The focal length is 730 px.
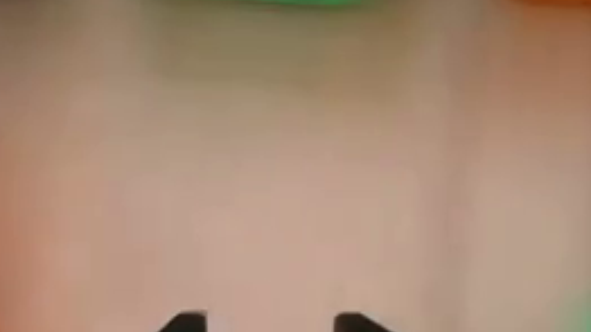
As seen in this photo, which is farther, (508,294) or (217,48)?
(217,48)

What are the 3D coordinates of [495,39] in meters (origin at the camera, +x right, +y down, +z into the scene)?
(0.067, -0.042, 0.263)

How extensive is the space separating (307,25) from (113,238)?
106mm

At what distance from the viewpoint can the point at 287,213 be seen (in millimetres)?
259

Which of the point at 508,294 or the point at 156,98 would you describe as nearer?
the point at 508,294

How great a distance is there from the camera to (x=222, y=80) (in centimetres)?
27.5

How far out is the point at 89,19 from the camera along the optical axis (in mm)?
292

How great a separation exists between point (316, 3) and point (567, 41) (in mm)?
85

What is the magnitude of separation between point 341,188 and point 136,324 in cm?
8.8

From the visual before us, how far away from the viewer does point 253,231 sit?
0.26 meters

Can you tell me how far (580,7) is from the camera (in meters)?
0.26

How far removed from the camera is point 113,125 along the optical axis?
10.93 inches

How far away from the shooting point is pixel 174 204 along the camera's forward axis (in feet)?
0.87

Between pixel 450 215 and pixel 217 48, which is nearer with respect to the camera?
pixel 450 215

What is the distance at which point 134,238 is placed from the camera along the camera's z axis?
0.27m

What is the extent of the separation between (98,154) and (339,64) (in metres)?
0.10

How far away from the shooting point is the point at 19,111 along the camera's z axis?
0.937ft

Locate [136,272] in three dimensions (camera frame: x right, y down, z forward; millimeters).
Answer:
(-59, 39, 262)

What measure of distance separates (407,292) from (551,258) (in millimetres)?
46

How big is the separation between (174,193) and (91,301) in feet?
0.17

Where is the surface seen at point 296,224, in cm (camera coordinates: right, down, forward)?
(0.0, 2.1, 25.8)
